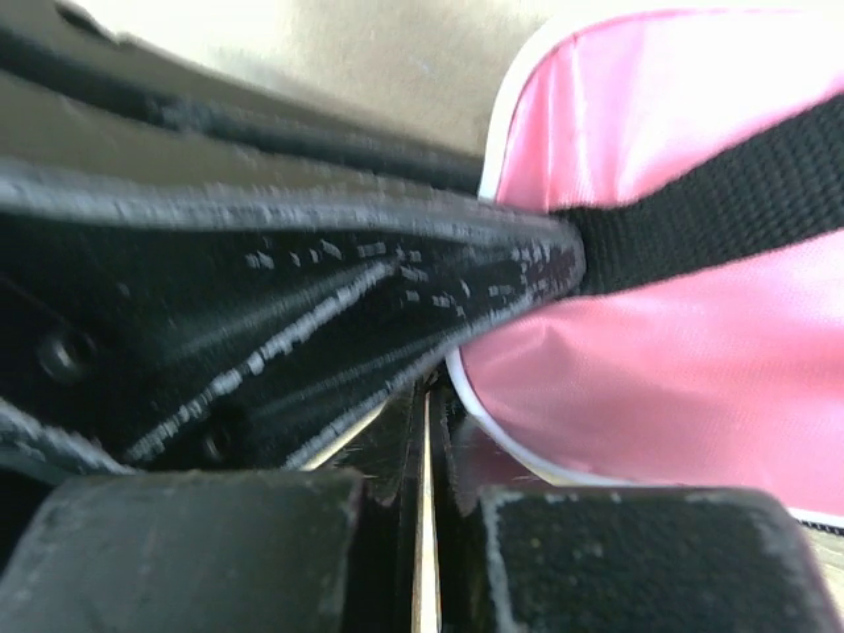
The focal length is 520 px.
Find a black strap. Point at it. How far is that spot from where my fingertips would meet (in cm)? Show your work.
Where the fingertips would meet: at (427, 387), depth ≈ 14.9 cm
Black strap: at (769, 194), depth ≈ 7.9 cm
Ahead = object depth − fingertip depth = 7.9 − 14.9 = -7.0 cm
Right of the fingertips ≈ 5.3 cm
Down from the fingertips ≈ -3.8 cm
Straight-line distance = √(ahead² + right² + down²) = √((-7.0)² + 5.3² + (-3.8)²) = 9.6 cm
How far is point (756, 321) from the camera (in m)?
0.085
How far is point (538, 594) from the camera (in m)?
0.029
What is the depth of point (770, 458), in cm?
8.6
